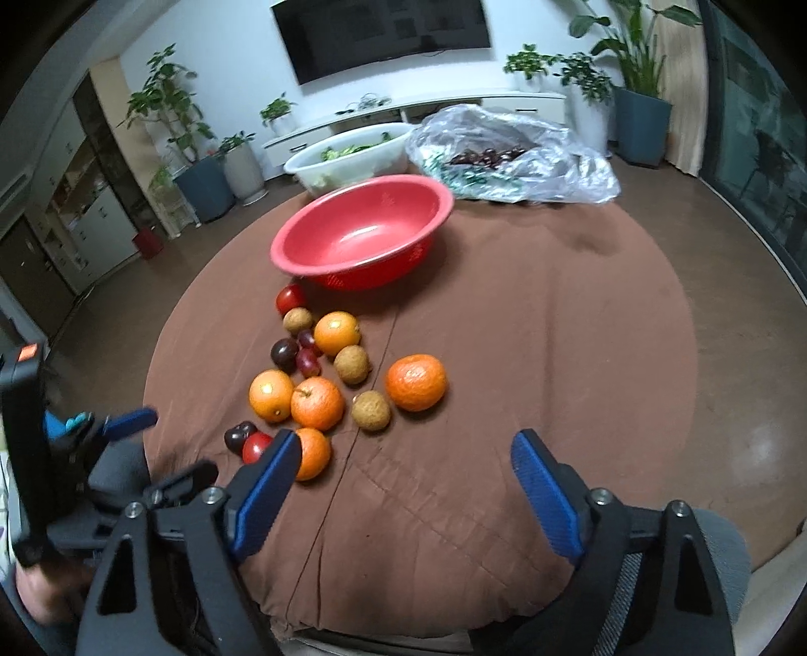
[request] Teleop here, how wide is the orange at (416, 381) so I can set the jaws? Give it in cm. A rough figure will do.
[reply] 4
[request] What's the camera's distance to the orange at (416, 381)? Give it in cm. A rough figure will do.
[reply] 19
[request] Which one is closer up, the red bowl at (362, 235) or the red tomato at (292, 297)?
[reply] red tomato
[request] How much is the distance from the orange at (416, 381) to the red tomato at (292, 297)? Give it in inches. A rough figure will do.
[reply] 6
